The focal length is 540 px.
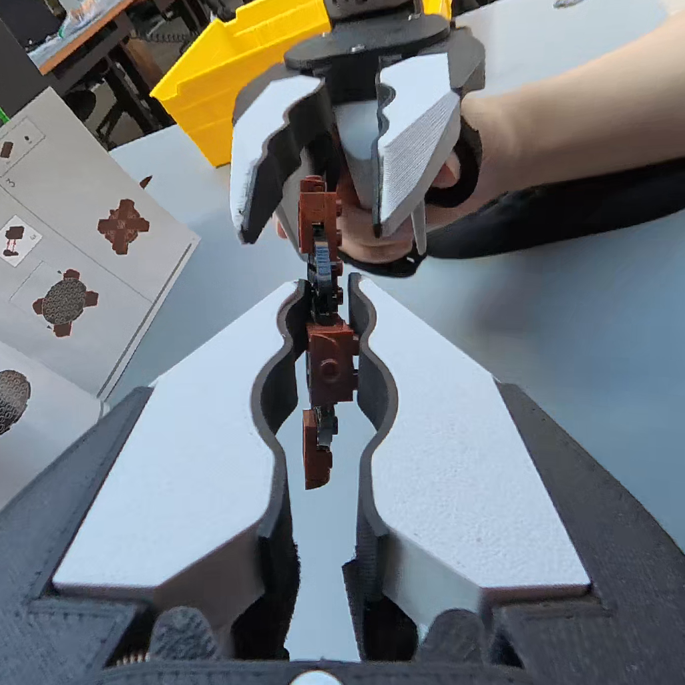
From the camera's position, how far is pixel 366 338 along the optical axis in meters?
0.108

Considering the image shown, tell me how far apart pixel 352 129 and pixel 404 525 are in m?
0.198

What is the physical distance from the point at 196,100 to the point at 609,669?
602mm

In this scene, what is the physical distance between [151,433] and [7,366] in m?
0.315

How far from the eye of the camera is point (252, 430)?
0.086 meters

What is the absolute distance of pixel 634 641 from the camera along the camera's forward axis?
0.060 meters

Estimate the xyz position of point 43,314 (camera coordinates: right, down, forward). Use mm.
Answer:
(-221, -22, 390)

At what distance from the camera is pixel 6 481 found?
327mm

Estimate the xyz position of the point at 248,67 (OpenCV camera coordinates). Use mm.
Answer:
(-93, -269, 515)

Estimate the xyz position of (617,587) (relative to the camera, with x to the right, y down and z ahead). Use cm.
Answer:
(3.2, 2.9, 6.5)

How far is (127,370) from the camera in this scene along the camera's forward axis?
0.421 meters

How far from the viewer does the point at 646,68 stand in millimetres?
295

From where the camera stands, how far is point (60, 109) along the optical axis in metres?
0.432

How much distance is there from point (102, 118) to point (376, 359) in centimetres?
432.0

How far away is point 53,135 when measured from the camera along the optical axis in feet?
1.397

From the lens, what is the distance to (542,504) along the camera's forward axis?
0.246 ft
